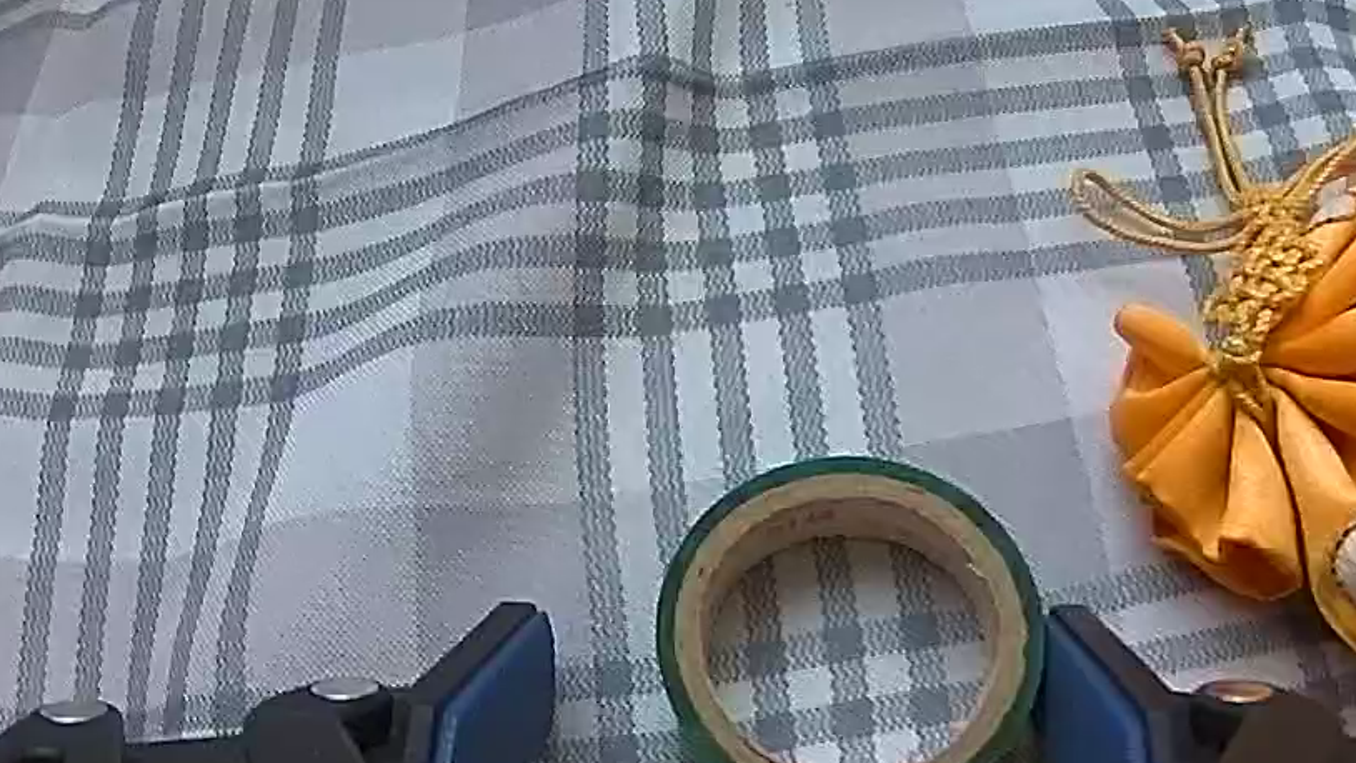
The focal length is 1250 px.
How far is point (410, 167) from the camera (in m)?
0.208
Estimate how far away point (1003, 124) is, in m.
0.209
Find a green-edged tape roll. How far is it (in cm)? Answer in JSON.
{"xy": [822, 500], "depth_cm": 16.4}
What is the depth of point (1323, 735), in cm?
9.3
